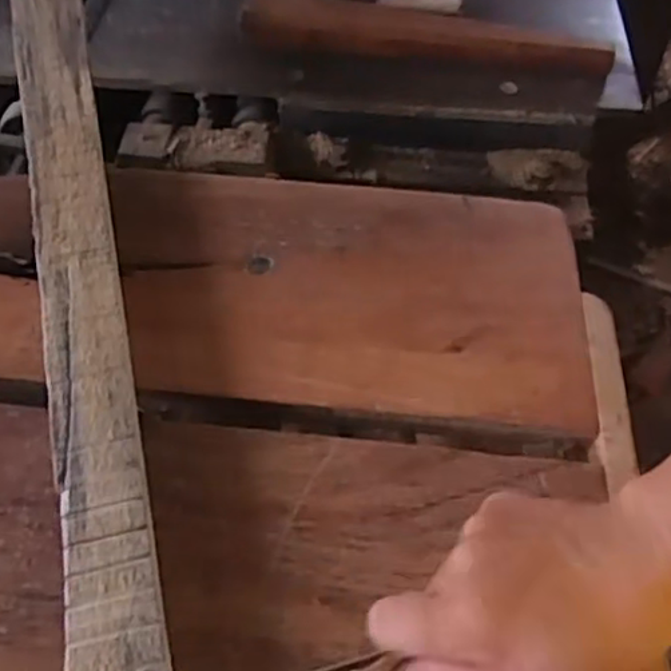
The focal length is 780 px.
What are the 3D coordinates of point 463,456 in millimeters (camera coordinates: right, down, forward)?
(68, 62, 431)

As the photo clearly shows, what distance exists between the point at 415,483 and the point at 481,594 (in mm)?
107

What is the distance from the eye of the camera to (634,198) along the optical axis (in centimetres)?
168.8

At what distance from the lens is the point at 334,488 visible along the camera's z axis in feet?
1.38

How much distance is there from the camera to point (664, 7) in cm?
139.2

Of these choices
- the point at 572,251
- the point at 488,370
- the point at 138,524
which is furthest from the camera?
the point at 572,251

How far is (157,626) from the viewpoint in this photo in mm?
364

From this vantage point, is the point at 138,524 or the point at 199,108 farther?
the point at 199,108

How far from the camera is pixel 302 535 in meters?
0.41

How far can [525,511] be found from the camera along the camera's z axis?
0.35 m

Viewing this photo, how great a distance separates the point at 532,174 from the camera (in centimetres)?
70.4

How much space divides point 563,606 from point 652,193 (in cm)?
156.6

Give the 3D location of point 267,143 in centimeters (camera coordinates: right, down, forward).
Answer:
(-6.3, -18.1, 70.5)

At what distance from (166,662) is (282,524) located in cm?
8.4

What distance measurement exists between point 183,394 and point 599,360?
243mm

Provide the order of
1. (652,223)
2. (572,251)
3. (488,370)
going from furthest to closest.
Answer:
(652,223)
(572,251)
(488,370)

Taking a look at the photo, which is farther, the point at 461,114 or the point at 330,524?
the point at 461,114

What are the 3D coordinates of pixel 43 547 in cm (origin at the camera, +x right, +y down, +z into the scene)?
(-14.6, 10.3, 40.4)

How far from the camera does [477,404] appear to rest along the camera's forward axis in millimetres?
449

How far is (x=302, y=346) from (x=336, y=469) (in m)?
0.08

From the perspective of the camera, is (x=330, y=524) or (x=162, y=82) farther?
(x=162, y=82)

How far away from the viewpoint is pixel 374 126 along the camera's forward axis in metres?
0.72

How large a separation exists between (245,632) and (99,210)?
10.75 inches
